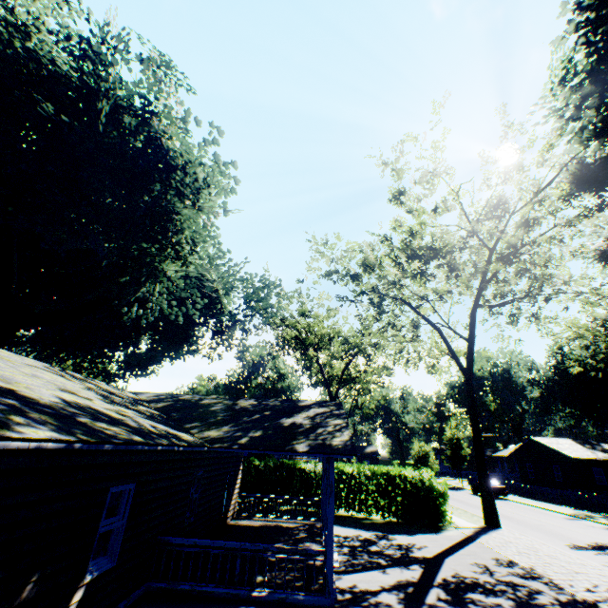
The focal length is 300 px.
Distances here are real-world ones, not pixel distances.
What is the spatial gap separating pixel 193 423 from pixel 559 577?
14.2 metres

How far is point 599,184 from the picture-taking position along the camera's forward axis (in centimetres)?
1811

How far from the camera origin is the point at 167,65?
1808 cm

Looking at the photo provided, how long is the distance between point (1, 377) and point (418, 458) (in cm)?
3222

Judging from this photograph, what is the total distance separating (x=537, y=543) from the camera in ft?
49.6

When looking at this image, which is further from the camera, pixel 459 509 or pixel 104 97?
pixel 459 509

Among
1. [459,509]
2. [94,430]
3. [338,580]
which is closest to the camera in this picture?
[94,430]

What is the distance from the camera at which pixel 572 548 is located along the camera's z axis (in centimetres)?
1464

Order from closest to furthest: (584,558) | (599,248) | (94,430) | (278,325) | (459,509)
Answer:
(94,430)
(584,558)
(599,248)
(459,509)
(278,325)

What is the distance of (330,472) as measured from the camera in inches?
359

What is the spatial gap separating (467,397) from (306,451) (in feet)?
56.2

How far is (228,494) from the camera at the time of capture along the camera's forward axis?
16.0m

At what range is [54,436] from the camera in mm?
3672

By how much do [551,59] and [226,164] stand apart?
2605 cm

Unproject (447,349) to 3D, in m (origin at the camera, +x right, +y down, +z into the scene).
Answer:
(11.04, 3.46, 23.31)

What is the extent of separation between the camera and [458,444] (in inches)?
1810

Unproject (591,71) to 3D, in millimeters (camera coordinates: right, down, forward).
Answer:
(17444, -14099, 18453)

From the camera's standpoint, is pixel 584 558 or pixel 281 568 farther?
pixel 584 558

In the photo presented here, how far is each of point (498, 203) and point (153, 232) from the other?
20.0 m

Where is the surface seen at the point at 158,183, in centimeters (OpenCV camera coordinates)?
(-839, -692, 1750)

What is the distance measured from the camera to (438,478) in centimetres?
5953

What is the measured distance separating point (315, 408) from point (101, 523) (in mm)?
8643

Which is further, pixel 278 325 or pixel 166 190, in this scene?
pixel 278 325
